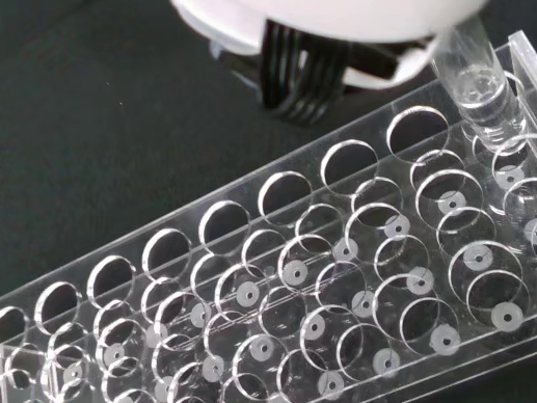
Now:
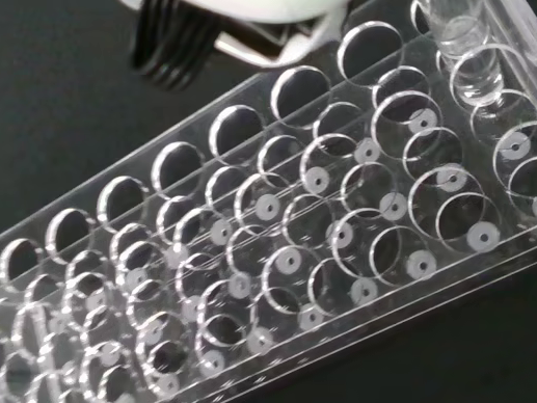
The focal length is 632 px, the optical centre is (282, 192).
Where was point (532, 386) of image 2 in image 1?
out of view
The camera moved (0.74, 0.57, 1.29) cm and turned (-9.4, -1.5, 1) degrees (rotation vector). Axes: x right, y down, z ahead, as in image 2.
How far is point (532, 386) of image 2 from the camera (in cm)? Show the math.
Same point in image 1: out of view, so can't triangulate
Depth by eye ≈ 21.3 cm
